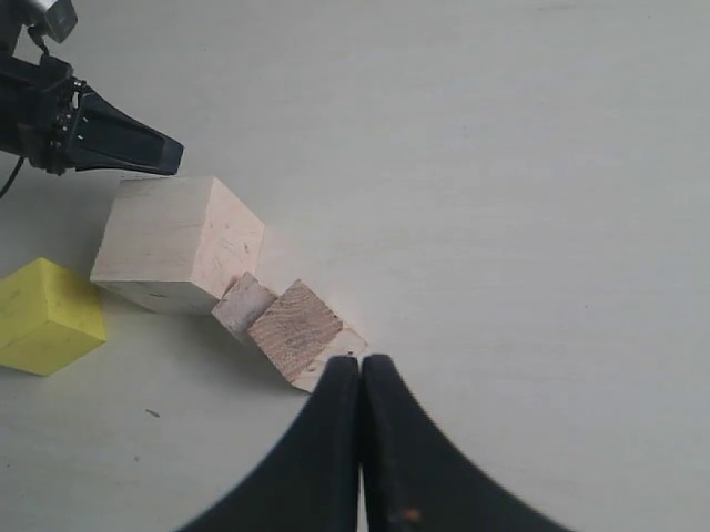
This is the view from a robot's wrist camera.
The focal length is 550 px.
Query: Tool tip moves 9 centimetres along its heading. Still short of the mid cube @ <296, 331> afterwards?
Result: yes
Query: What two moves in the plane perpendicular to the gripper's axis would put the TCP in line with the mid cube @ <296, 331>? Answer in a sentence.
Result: The in-plane displacement from the gripper axis to the mid cube @ <296, 331> amounts to 3 centimetres to the left and 10 centimetres down.
